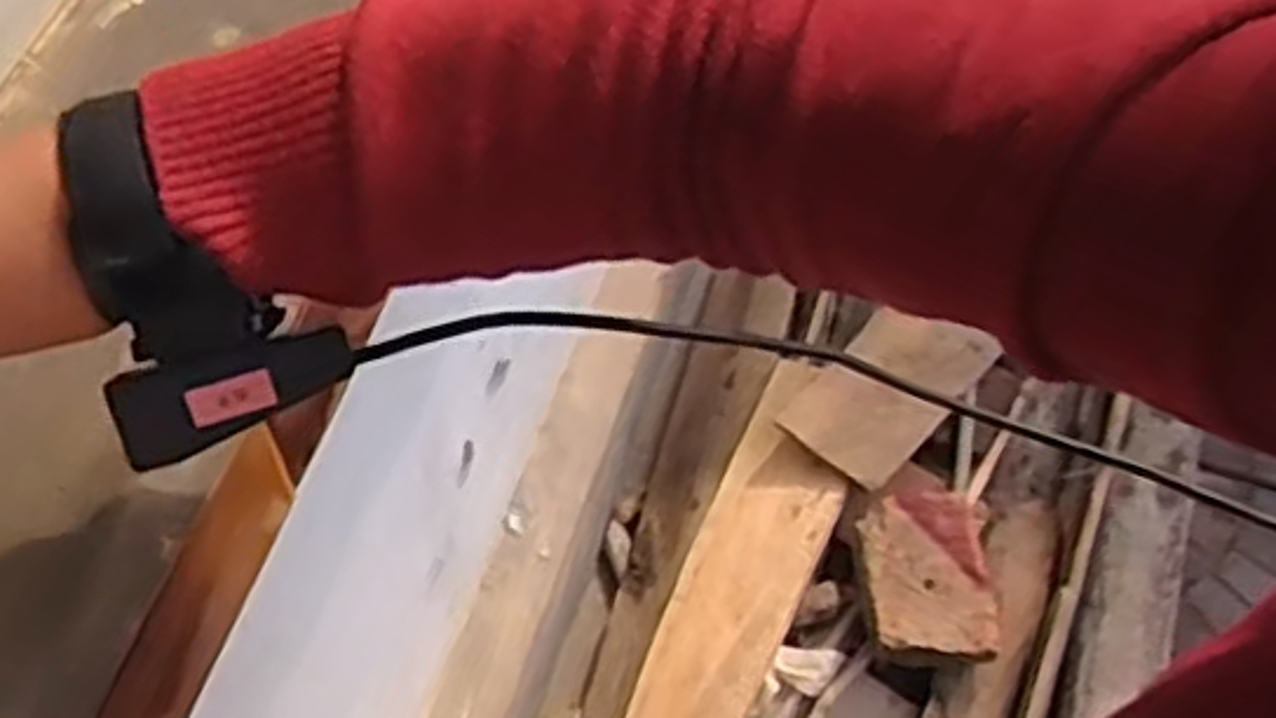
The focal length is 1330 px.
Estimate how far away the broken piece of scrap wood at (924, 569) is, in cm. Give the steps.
Edge pixels: (890, 495), (891, 651)
Actual size: about 14.7 cm
Apparent size = sqrt((891 - 890)^2 + (651 - 495)^2) = 156 px
Distance = focal length * actual size / apparent size = 1330 * 14.7 / 156 = 125.3 cm
